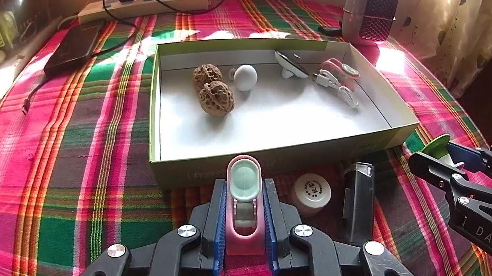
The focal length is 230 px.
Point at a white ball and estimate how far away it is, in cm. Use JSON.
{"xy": [245, 76], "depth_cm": 21.8}
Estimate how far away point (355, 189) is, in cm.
14.2
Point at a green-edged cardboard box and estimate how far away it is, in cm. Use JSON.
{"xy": [280, 154], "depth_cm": 15.0}
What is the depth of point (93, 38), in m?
0.272
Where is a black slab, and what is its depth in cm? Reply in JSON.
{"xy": [73, 50], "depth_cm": 25.0}
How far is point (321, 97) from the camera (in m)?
0.241
